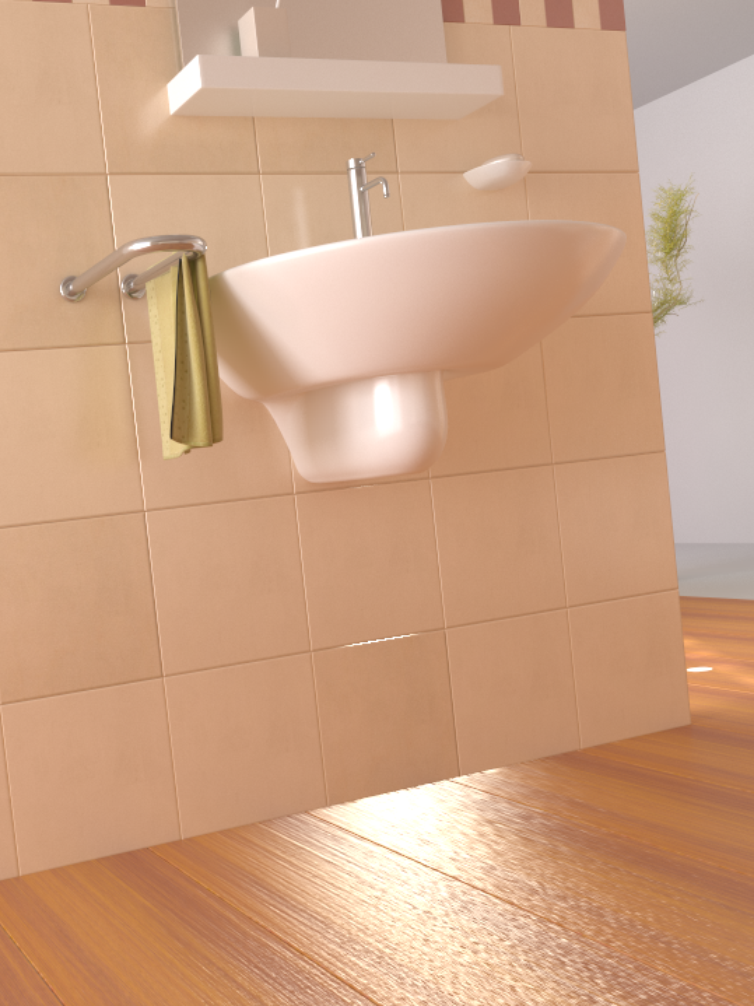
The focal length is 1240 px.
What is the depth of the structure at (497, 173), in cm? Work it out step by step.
Edges: (468, 184), (530, 161)
Physical span ~ 11.6 cm
Apparent span = sqrt((530 - 468)**2 + (184 - 161)**2) = 66 px
Depth = focal length * physical span / apparent span = 1240 * 11.6 / 66 = 217.9 cm
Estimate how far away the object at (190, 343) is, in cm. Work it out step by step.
Edges: (184, 254), (204, 447)
Physical span ~ 28.5 cm
Apparent span = sqrt((204 - 184)**2 + (447 - 254)**2) = 194 px
Depth = focal length * physical span / apparent span = 1240 * 28.5 / 194 = 182.2 cm
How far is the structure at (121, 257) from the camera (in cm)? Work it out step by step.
Edges: (71, 301), (190, 235)
Physical span ~ 19.8 cm
Apparent span = sqrt((190 - 71)**2 + (301 - 235)**2) = 136 px
Depth = focal length * physical span / apparent span = 1240 * 19.8 / 136 = 180.5 cm
